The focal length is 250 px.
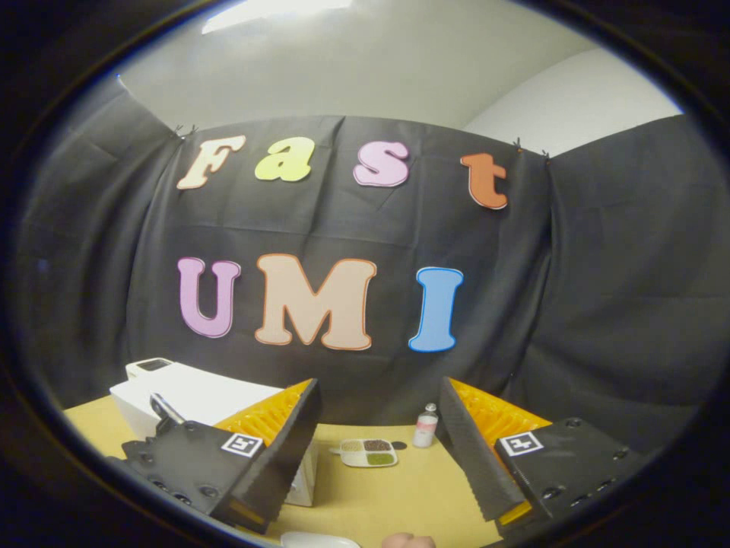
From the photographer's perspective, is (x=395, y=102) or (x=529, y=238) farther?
(x=395, y=102)

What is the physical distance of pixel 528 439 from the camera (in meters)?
0.054

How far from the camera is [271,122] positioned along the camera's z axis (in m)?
0.755

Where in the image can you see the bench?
[382, 495]

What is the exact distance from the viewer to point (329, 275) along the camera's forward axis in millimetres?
710

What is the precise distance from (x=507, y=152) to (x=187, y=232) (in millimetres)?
1313

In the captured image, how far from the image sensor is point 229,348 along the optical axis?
65.6cm

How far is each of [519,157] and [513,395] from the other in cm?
112.5

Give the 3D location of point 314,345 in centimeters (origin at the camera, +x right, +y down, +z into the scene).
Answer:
(-15.5, 24.2, 69.9)

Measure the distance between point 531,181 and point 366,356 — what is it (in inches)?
39.05

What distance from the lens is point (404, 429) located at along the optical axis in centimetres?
69.0

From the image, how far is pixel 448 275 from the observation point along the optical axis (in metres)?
0.752

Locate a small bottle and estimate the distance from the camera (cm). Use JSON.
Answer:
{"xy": [425, 428], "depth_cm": 56.3}

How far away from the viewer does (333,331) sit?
702mm

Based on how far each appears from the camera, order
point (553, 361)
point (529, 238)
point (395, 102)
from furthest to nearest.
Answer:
point (395, 102) → point (529, 238) → point (553, 361)

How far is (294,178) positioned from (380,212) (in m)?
0.319

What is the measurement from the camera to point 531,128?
87.3 cm

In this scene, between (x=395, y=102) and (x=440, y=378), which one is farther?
(x=395, y=102)

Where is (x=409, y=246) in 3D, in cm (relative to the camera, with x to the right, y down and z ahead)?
(13.9, -9.6, 75.2)
